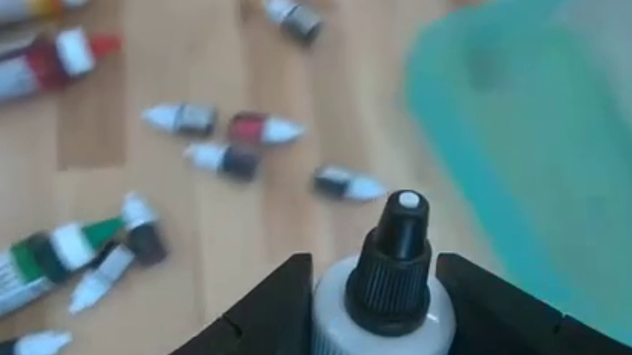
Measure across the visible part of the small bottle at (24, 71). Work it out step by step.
Physical size ≈ 3.6 cm
Edges: (17, 41), (31, 96)
Apparent size = √((31 - 17)² + (96 - 41)²) = 57 px
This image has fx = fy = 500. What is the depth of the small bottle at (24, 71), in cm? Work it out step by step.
Distance from the camera = focal length × physical size / apparent size = 500 × 3.6 / 57 = 31.6 cm
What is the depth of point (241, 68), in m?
0.38
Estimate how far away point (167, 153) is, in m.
0.35
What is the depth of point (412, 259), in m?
0.08
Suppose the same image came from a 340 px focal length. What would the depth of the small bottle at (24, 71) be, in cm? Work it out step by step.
Distance from the camera = focal length × physical size / apparent size = 340 × 3.6 / 57 = 21.5 cm
